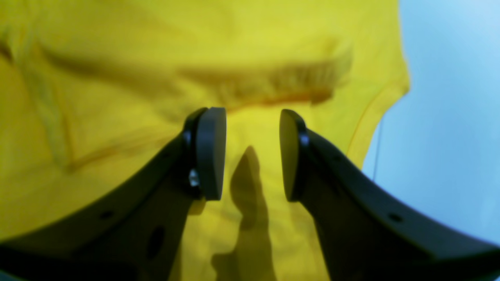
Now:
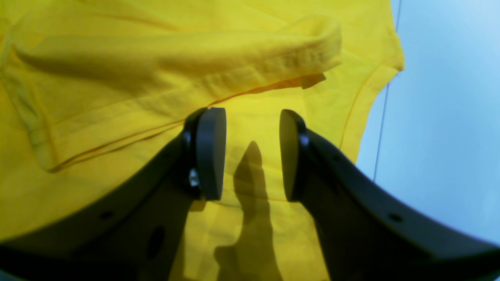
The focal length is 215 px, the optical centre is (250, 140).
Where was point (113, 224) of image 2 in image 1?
on the gripper
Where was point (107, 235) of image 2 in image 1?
on the gripper
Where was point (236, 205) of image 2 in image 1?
[238, 211]
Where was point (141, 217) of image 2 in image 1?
on the gripper
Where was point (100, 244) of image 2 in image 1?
on the gripper
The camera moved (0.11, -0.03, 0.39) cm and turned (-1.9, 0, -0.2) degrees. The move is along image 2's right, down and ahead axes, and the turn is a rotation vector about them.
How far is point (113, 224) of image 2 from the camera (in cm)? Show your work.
In image 1: it moves with the camera, so can't triangulate
Depth ≈ 5.1 cm
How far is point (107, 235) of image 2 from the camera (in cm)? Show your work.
In image 1: it moves with the camera, so can't triangulate
Depth ≈ 4.8 cm
